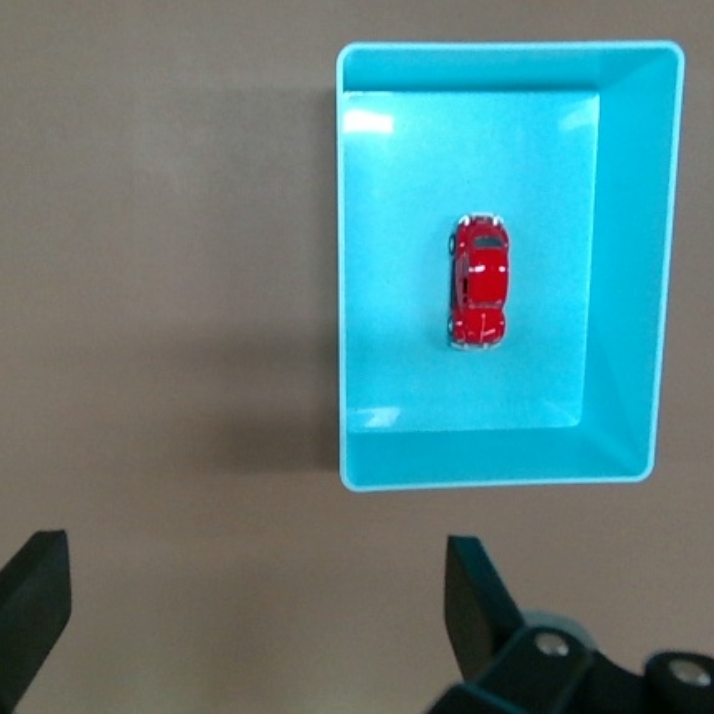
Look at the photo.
- Camera distance of the light blue plastic box in cm? Leave out the unit.
= 54.5
- What would a ruler say the toy located at <479, 237> is, lengthwise in cm? Leave out the unit.
= 11.1
- I need the width of the light blue plastic box. Measure in cm. Leave out the unit.
= 25.3
- is the toy located at <479, 237> thinner than 3 centimetres across
True or false?
= False.
